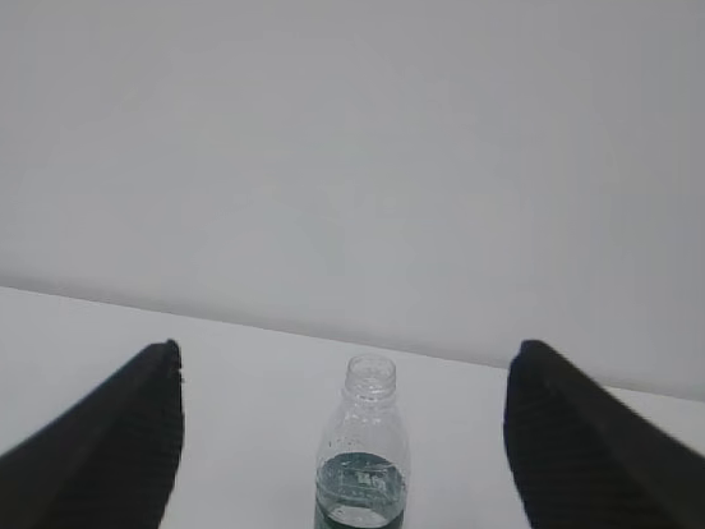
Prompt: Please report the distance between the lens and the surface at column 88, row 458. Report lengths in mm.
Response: Depth: 86 mm.

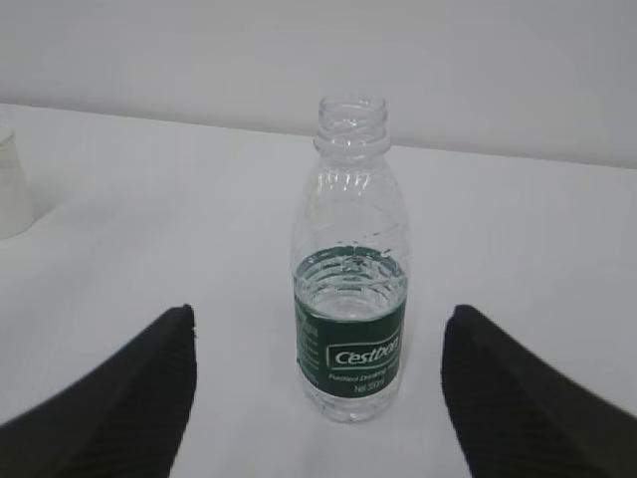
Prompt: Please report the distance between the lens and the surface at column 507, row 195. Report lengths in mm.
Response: Depth: 469 mm.

